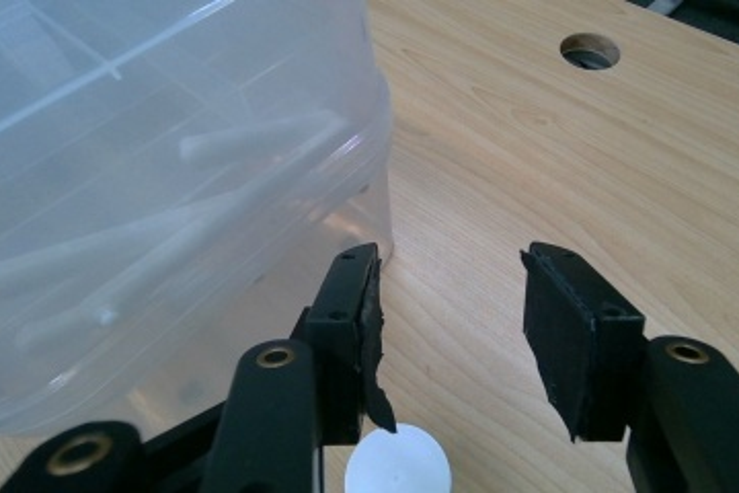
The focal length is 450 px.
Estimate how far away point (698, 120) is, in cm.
33.0
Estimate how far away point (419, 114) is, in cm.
34.1
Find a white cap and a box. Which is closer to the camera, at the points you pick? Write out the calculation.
White cap: at (397, 465), depth ~ 16.8 cm
Box: at (187, 122), depth ~ 13.6 cm
Compare the depths: 13.6 < 16.8
Closer: box
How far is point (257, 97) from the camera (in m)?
0.148
